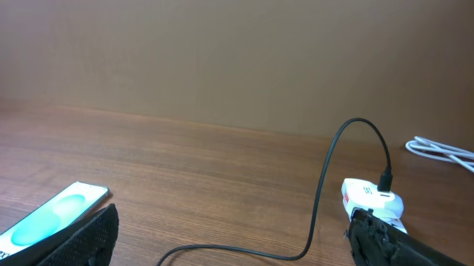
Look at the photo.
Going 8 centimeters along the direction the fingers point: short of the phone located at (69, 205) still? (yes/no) yes
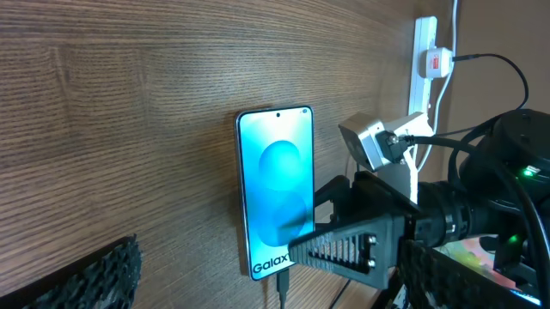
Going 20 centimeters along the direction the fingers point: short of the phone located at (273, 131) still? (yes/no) no
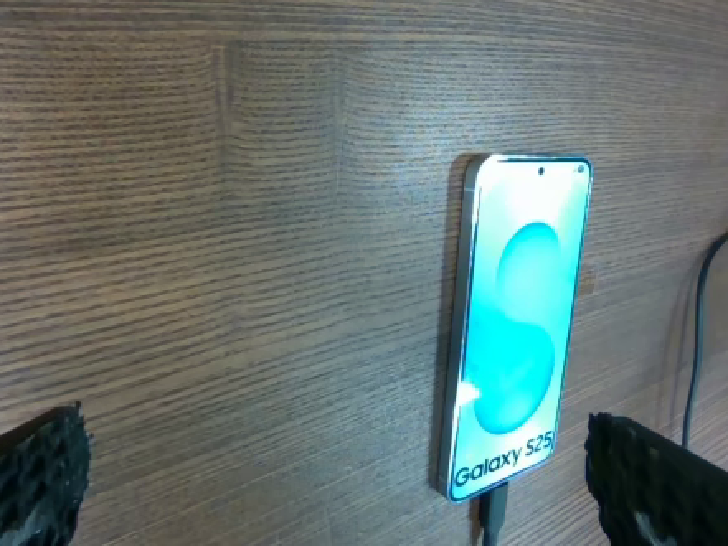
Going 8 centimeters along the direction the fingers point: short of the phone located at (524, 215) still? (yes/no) yes
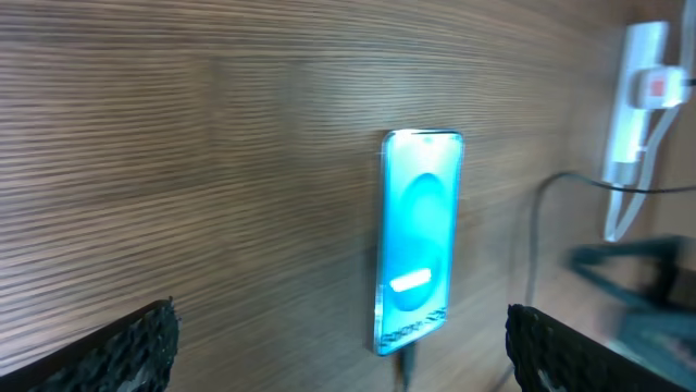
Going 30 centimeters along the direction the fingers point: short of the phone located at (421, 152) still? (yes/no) no
